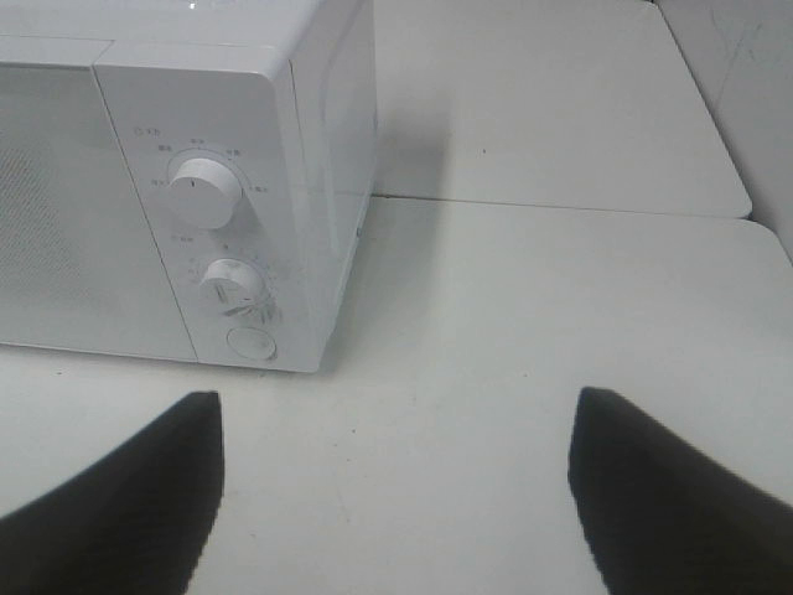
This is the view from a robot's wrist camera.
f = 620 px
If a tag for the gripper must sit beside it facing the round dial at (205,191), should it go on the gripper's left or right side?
Left.
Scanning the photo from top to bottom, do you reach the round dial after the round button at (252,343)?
No.
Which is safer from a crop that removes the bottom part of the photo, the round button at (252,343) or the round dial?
The round dial.
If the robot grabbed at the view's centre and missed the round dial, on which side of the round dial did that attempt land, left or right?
Right.
